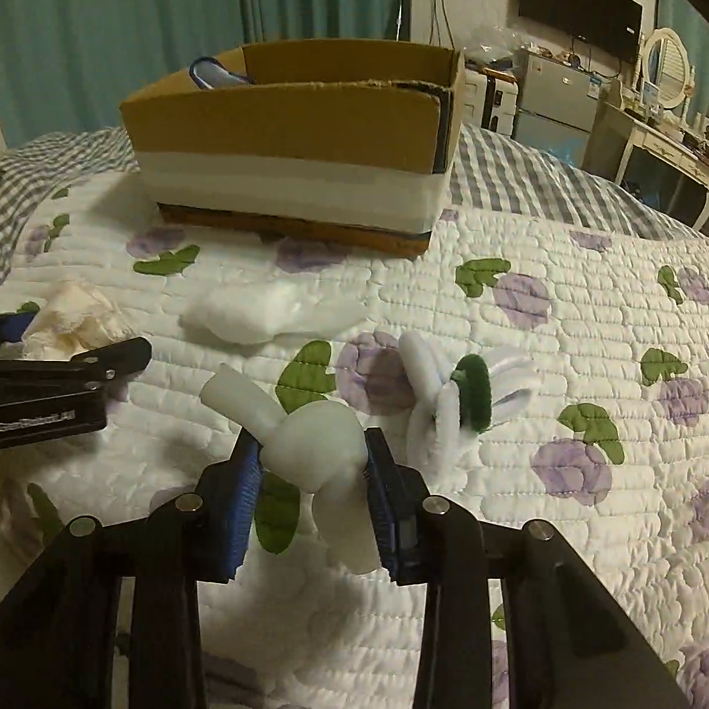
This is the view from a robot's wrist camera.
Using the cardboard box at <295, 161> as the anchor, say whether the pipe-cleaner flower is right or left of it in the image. right
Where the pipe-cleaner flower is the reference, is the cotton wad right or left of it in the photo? left
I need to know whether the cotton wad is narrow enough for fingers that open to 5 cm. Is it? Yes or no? yes
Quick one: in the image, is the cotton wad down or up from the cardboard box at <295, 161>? down
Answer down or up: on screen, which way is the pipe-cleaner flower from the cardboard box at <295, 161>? down
